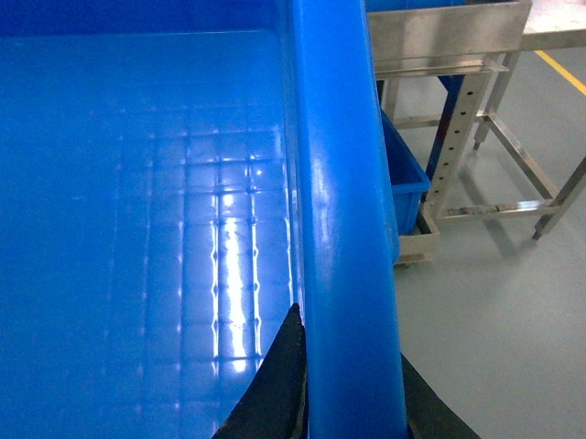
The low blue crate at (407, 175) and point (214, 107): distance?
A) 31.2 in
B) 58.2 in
A) 31.2 in
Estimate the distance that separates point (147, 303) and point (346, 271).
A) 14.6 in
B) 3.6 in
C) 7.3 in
C) 7.3 in
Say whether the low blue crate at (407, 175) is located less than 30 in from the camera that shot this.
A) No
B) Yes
A) No
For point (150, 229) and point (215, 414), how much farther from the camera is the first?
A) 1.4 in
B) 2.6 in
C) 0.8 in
A) 1.4 in
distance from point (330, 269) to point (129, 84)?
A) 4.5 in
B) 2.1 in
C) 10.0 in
C) 10.0 in
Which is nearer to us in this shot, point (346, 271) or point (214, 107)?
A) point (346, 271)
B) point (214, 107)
A) point (346, 271)
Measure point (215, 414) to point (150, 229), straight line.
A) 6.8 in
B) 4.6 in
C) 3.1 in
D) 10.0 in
B) 4.6 in
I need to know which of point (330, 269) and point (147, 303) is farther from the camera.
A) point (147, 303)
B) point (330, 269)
A) point (147, 303)
